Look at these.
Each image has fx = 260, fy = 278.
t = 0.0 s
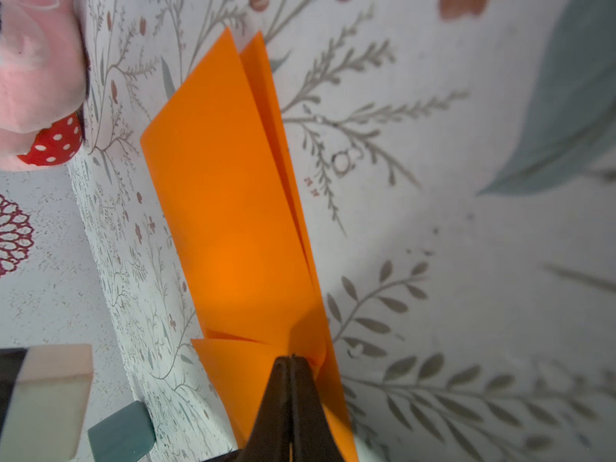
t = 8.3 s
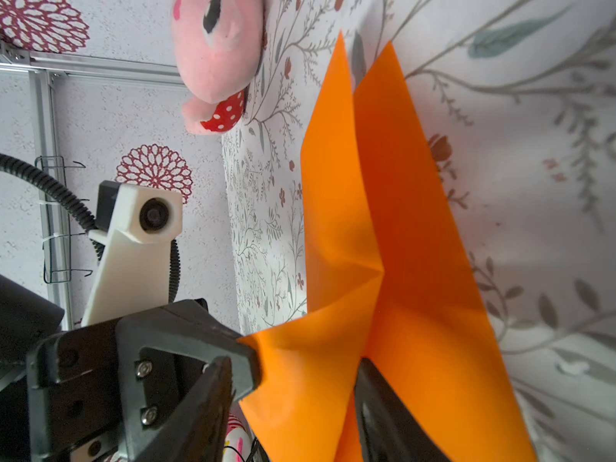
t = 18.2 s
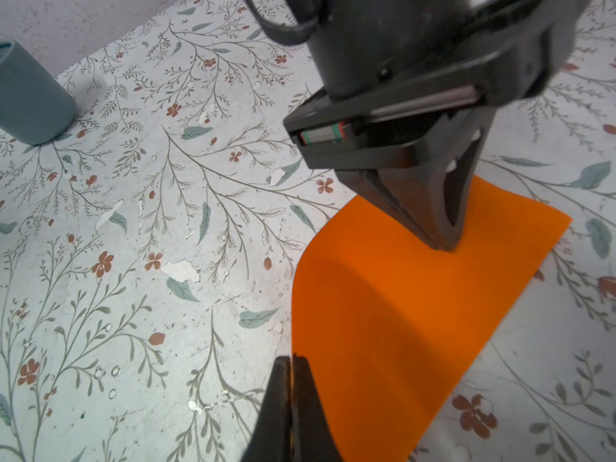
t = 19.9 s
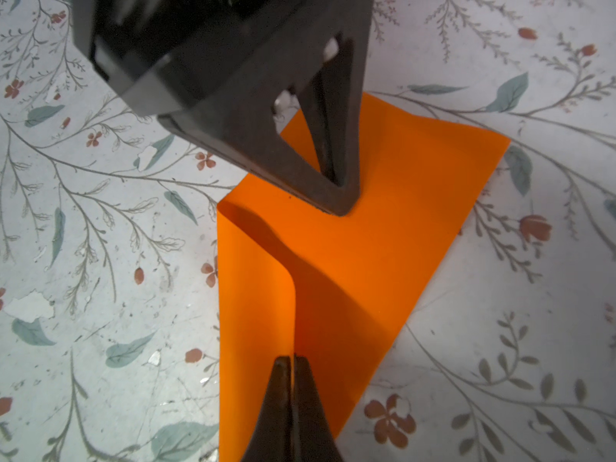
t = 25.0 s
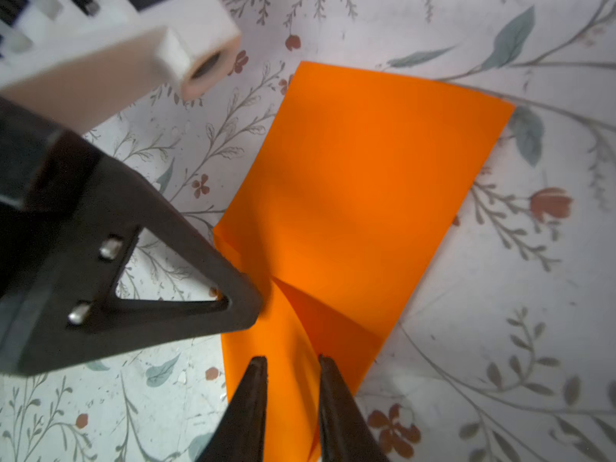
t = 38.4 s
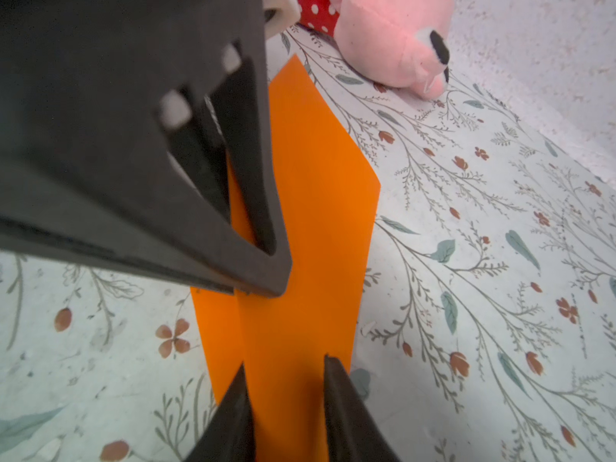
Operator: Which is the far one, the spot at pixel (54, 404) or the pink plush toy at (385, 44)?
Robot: The pink plush toy at (385, 44) is more distant.
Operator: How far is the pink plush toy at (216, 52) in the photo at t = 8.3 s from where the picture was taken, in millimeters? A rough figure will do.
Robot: Roughly 225 mm.
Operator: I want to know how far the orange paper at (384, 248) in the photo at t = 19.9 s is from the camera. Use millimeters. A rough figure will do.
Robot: Around 117 mm.
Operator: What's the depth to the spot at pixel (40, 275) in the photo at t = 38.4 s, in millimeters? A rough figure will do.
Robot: Its depth is about 100 mm.
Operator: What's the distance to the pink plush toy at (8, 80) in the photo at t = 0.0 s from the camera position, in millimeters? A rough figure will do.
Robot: The camera is 172 mm from the pink plush toy at (8, 80) in the photo at t = 0.0 s.
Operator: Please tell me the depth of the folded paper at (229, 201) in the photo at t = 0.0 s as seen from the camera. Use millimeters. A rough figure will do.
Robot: The folded paper at (229, 201) in the photo at t = 0.0 s sits about 105 mm away.
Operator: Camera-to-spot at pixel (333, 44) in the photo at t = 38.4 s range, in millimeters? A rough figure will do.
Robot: The camera is 285 mm from the spot at pixel (333, 44) in the photo at t = 38.4 s.
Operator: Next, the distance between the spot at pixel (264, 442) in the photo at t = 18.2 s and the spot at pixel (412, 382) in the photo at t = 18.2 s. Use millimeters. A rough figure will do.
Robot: Roughly 101 mm.
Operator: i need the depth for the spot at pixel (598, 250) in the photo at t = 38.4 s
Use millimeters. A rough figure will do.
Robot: I'd say 241 mm.
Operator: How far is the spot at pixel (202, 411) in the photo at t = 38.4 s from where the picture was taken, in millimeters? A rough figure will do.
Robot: Roughly 98 mm from the viewpoint.
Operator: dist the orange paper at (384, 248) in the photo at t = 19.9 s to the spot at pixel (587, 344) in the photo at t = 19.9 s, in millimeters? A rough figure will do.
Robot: Around 76 mm, point to point.
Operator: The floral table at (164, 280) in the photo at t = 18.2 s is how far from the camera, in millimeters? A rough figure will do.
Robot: Depth: 181 mm.
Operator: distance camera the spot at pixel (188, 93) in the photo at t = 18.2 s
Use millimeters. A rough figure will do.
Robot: I'd say 275 mm.
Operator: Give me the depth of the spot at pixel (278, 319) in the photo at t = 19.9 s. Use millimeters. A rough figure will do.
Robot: Somewhere near 111 mm.
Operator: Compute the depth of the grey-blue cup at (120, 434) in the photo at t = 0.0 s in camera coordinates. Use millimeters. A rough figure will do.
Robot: Roughly 375 mm from the viewpoint.
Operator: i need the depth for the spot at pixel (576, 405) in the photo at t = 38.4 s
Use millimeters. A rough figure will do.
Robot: I'd estimate 154 mm.
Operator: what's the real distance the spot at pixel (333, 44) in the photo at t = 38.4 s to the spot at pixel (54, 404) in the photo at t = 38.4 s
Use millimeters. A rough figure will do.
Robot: That's roughly 340 mm.
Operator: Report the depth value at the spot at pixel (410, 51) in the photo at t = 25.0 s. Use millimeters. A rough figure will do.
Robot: I'd say 124 mm.
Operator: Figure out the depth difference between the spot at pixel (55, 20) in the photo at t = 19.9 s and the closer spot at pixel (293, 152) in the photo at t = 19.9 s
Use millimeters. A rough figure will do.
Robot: Close to 135 mm.
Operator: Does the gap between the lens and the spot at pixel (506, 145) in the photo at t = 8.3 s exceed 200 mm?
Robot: no
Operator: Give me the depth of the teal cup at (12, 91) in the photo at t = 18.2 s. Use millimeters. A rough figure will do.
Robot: About 239 mm from the camera.
